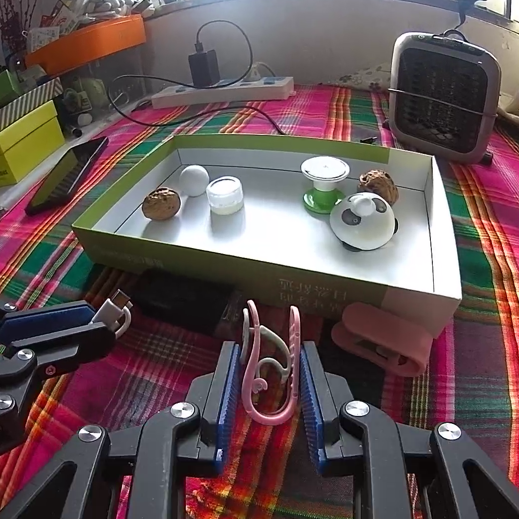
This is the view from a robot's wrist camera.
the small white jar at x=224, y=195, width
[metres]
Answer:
0.026
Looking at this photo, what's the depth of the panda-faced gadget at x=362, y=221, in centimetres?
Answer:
18.4
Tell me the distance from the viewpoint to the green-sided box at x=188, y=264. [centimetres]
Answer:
16.2
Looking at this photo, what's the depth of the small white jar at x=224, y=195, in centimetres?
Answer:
21.7
